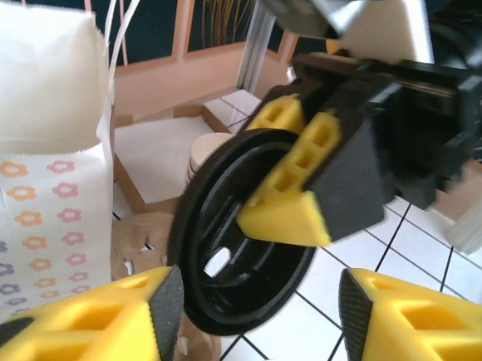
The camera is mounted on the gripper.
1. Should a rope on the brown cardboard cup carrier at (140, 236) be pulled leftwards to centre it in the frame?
No.
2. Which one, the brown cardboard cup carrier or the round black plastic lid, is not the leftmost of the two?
The round black plastic lid.
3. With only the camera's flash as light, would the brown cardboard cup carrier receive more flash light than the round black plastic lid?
No.
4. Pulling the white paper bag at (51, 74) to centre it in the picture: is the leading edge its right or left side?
Right.
